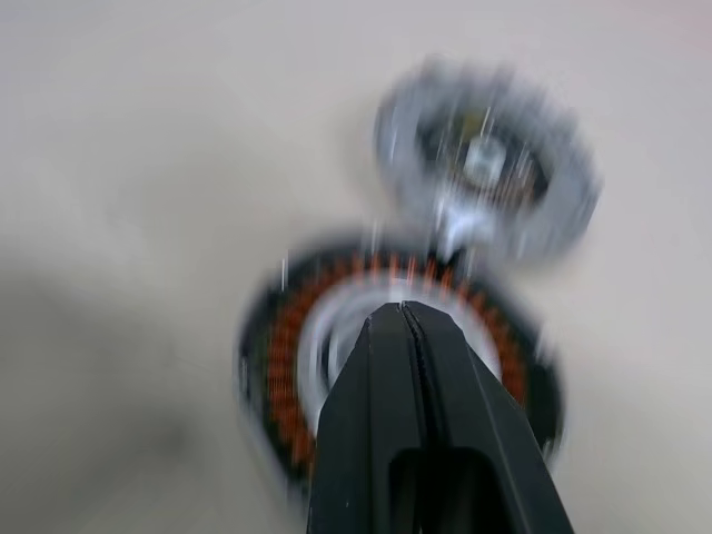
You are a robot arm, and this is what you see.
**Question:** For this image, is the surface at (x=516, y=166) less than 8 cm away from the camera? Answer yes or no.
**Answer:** no

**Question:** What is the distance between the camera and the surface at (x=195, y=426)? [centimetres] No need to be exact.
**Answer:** About 13 cm from the camera.

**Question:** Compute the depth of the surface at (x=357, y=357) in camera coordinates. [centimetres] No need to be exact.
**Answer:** That's 8 cm.

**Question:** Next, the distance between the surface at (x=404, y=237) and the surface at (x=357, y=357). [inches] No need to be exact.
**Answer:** The distance is about 3 in.

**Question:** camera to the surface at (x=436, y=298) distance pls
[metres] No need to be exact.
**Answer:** Estimated at 0.15 m.

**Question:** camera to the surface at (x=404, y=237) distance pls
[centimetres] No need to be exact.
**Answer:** Looks like 15 cm.

